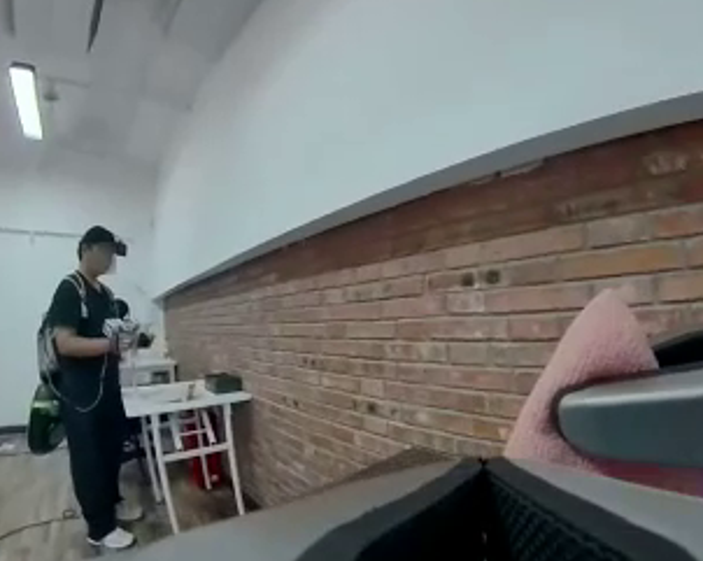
z offset the point at [157, 352] from the point at [301, 129]	3.21 meters
the point at [324, 12] farther than the point at [427, 296] by	0.40 meters
depth at the point at [278, 268]	1.69 meters
the point at [552, 334] depth (from camera)	0.62 meters
